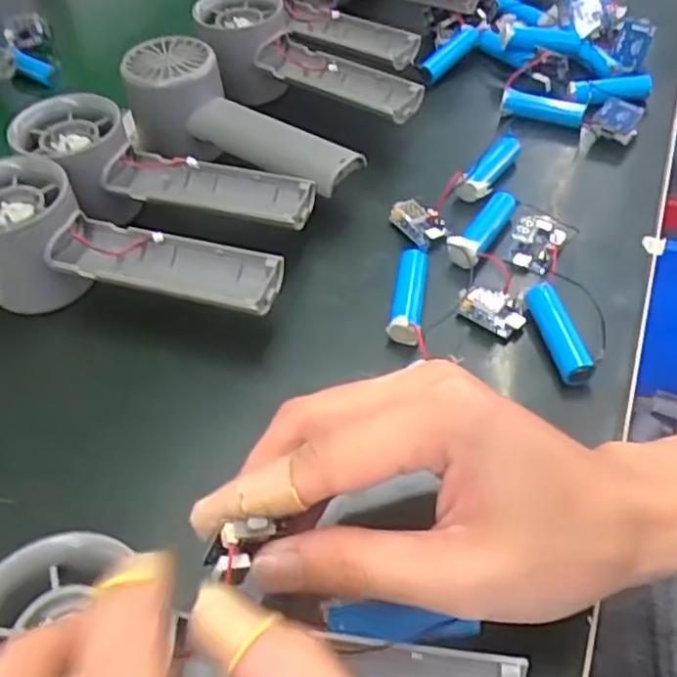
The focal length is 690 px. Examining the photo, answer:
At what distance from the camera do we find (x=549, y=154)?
0.416 m

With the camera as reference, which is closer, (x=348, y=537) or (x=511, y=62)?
(x=348, y=537)

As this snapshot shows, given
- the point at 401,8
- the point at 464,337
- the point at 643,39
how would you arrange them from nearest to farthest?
1. the point at 464,337
2. the point at 643,39
3. the point at 401,8

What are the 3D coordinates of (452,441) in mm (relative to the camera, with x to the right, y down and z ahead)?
(32, 29, 191)

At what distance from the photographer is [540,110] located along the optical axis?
41.8 cm

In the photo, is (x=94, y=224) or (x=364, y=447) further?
(x=94, y=224)

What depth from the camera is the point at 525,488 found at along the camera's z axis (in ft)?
0.636

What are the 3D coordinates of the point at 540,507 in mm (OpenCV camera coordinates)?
(57, 48, 195)

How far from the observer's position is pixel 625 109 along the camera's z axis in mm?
408

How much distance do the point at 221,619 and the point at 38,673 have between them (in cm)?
3.9

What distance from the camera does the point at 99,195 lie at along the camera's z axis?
0.365 metres

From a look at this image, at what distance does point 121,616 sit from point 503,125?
384 mm

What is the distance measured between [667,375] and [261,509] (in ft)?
3.287

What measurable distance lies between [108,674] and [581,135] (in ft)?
1.284

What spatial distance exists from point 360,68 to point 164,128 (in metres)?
0.125

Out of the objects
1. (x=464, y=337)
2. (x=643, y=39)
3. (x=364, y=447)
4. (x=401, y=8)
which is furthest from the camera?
(x=401, y=8)

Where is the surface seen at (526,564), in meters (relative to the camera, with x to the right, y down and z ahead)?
(0.053, 0.063, 0.192)

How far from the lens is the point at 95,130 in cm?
36.6

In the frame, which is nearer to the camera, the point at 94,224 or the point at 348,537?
the point at 348,537

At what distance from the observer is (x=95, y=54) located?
1.368 meters

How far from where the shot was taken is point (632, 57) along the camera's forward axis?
44.7cm

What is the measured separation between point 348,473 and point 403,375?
0.041 metres

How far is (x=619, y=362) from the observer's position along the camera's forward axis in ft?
1.006
